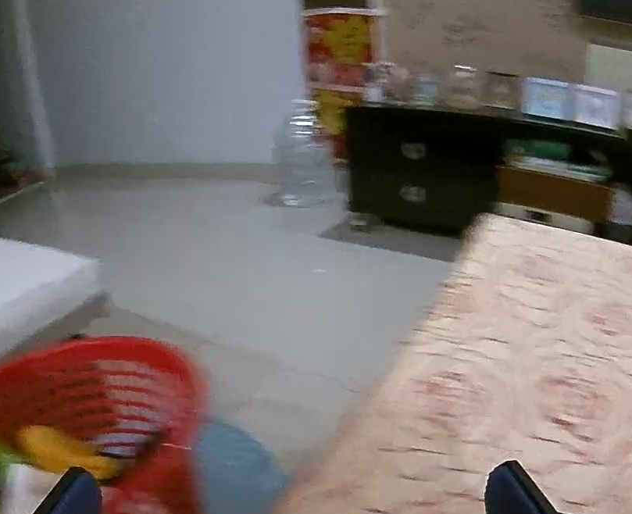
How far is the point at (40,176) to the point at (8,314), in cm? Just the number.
351.1
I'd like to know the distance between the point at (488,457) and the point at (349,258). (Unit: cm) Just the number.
123.2
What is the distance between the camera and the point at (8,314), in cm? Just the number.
47.9
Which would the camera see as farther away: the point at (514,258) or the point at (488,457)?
point at (514,258)
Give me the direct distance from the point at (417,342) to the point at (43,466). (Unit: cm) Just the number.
31.3
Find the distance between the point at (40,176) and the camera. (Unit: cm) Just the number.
338.5
